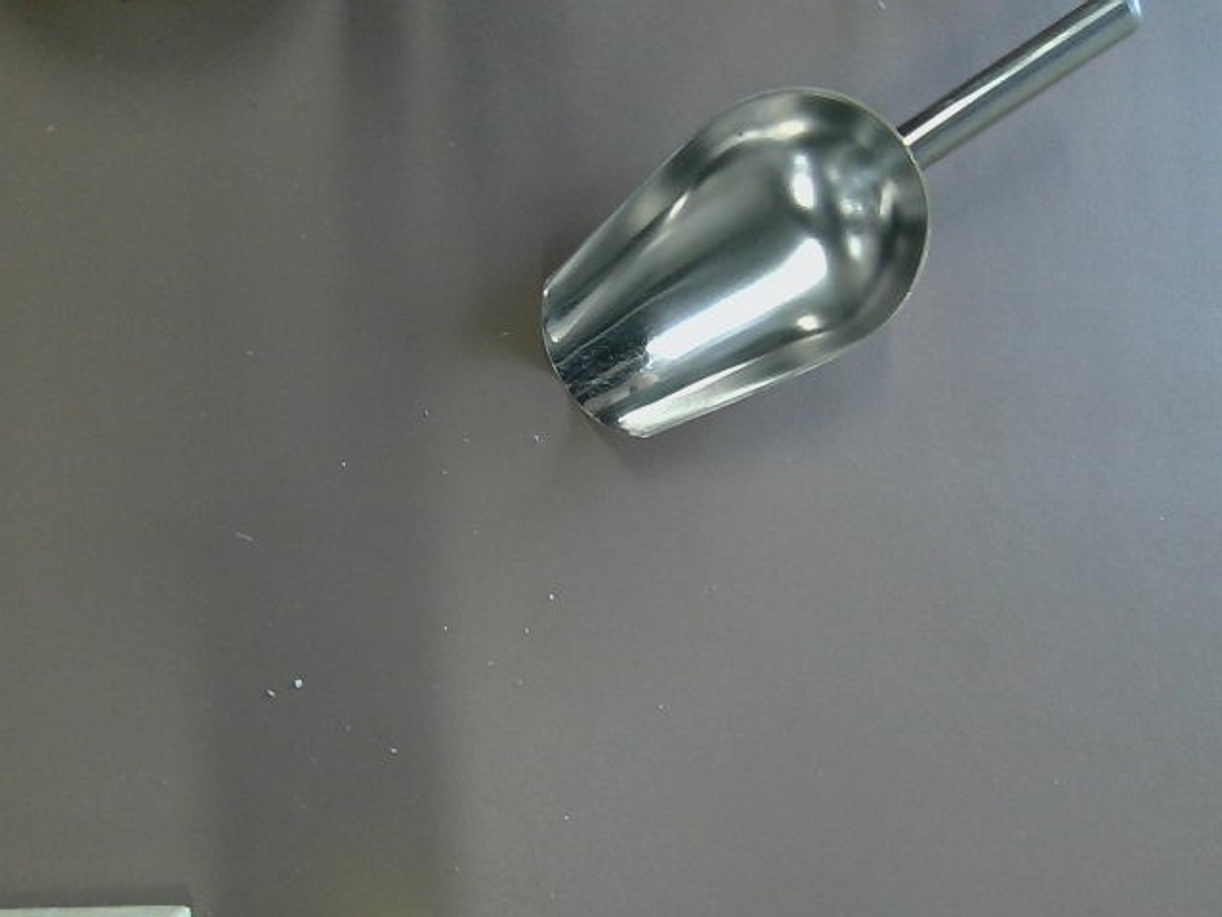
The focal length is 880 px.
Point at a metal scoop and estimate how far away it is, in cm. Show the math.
Location: (770, 247)
Edges: (761, 96), (919, 270)
Span in pixels = √((919 - 761)² + (270 - 96)²) = 235 px
True span ≈ 8.5 cm
Depth = focal length · true span / span in pixels = 880 · 8.5 / 235 = 31.8 cm
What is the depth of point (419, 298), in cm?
34.8
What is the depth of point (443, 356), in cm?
34.8
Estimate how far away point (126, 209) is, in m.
0.342
